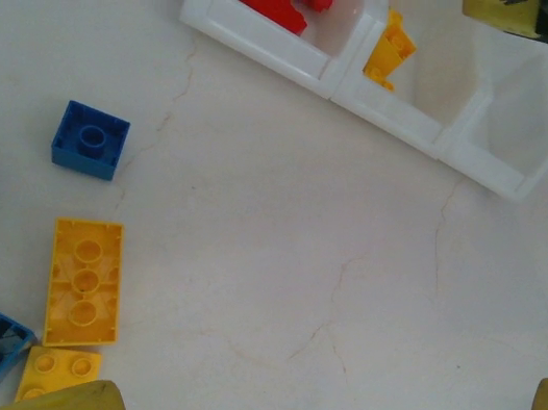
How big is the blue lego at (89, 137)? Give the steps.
Physical size ≈ 3.6 cm
Edge pixels: (78, 171), (99, 110)
Size in pixels = sqrt((99 - 78)^2 + (171 - 110)^2) = 65 px
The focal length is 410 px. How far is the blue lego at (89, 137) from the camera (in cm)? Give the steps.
Depth = focal length * physical size / size in pixels = 410 * 3.6 / 65 = 22.7 cm
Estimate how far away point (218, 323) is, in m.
0.26
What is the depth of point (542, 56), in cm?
44.9
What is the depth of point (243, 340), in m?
0.26
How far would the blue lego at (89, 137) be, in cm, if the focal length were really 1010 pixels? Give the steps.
Depth = focal length * physical size / size in pixels = 1010 * 3.6 / 65 = 55.9 cm
